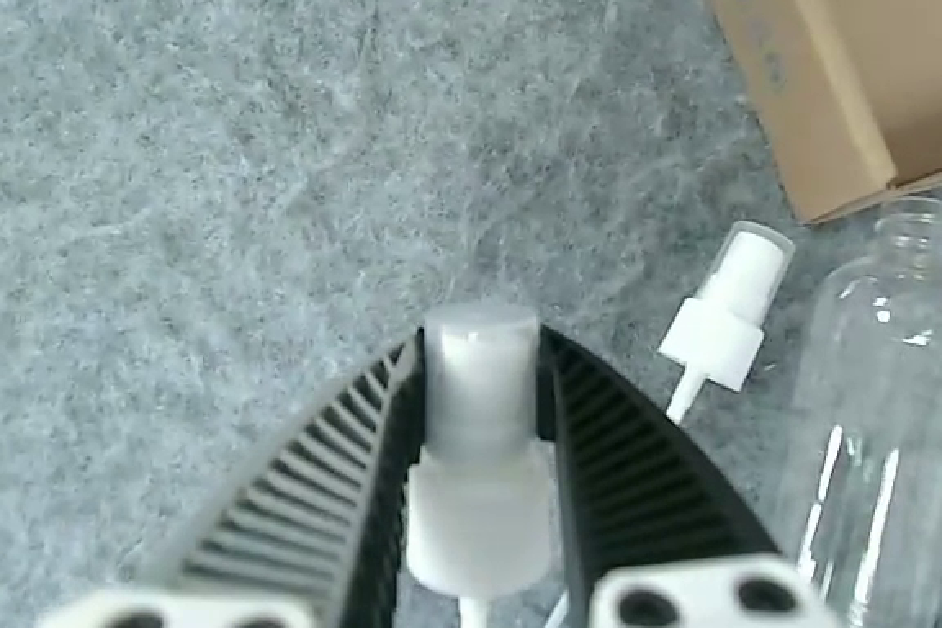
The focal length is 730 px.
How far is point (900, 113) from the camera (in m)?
0.211
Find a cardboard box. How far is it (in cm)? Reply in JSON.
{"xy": [880, 4], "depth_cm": 21.7}
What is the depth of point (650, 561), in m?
0.083
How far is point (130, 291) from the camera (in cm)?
21.6
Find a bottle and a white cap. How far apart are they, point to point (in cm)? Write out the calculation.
Bottle: at (895, 352), depth: about 19.1 cm
White cap: at (713, 336), depth: about 18.8 cm
Difference in the image plane: about 4.8 cm
Depth difference = 19.1 - 18.8 = 0.3 cm
Straight-line distance = sqrt(difference in the image plane^2 + depth difference^2) = sqrt(4.8^2 + 0.3^2) = 4.8 cm
